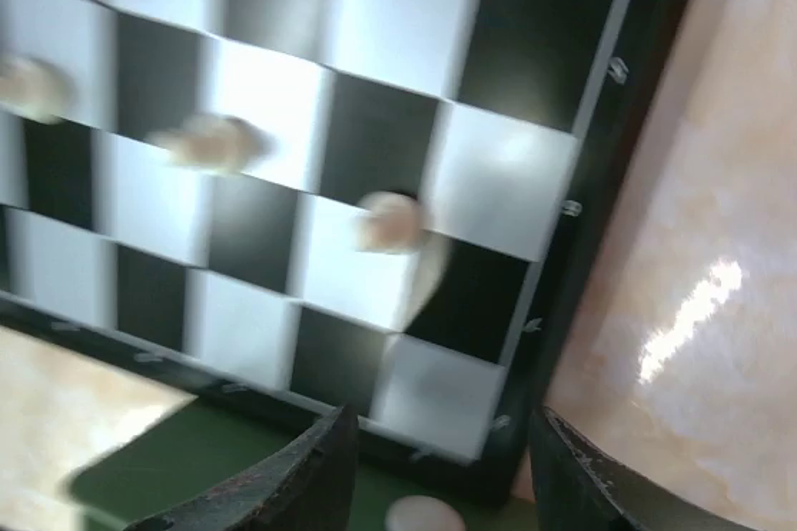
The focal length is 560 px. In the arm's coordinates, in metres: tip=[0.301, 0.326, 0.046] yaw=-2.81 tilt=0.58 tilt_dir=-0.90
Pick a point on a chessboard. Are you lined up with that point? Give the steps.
Chessboard: pixel (450, 100)
Where the gripper would land: (456, 394)
Error right in the image ≈ -0.002 m
Error up in the image ≈ 0.079 m
Image right, in the arm's axes = (cos(yaw), sin(yaw)) = (cos(-2.81), sin(-2.81)) = (-0.946, -0.326)
Image up, in the arm's axes = (-sin(yaw), cos(yaw)) = (0.326, -0.946)
Move = error right · image right + error up · image up = -0.002 · (-0.946, -0.326) + 0.079 · (0.326, -0.946) = (0.028, -0.074) m
Goal = tip + move = (0.301, 0.326) + (0.028, -0.074) = (0.329, 0.252) m
Distance to move = √(0.028² + (-0.074)²) = 0.079 m
Lined up (within 0.02 m)? 0.079 ≥ 0.02, so no
